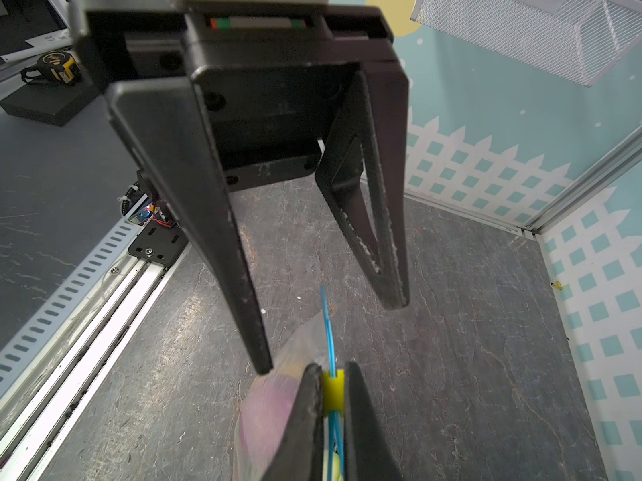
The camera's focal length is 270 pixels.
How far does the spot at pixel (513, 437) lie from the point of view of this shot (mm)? 392
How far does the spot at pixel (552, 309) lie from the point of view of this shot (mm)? 524
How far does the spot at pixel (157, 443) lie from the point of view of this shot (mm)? 332
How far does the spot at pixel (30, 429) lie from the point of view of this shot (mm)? 326
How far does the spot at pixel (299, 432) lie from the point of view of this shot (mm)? 67
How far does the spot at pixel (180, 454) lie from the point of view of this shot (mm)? 330
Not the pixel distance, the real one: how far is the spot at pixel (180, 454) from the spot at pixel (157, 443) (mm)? 29
